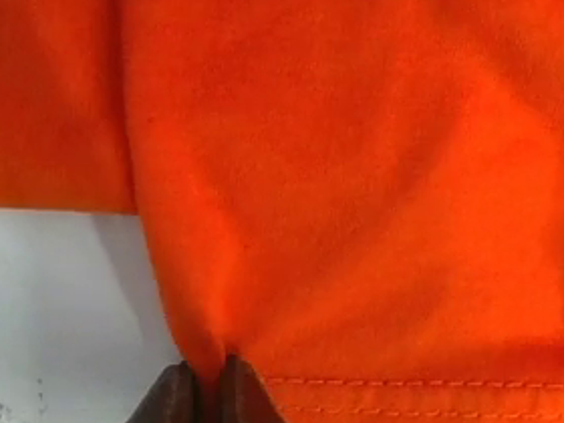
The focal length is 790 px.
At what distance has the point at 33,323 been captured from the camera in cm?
14.2

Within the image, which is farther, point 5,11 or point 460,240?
point 460,240

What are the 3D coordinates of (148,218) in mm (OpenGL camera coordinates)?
(-23, -1, -133)

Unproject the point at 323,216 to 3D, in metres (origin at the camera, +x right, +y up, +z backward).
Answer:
(0.007, -0.001, -0.138)

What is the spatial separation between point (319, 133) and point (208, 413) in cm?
5.2

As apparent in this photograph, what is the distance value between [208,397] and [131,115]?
2.01 inches

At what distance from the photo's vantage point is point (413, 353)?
5.83 inches

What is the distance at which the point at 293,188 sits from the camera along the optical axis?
13.6 centimetres

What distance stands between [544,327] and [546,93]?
4.3cm

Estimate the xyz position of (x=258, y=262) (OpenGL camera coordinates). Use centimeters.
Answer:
(-0.4, -0.9, -13.9)

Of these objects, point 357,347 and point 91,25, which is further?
point 357,347

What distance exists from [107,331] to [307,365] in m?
0.04

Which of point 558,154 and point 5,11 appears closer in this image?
point 5,11

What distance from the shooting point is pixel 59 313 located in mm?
142

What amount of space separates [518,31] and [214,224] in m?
0.06

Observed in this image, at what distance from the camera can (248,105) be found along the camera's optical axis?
132mm

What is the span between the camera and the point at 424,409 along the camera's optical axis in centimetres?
15.0

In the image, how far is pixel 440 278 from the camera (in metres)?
0.14

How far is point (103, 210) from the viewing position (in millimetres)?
135

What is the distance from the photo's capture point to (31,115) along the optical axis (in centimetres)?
12.7
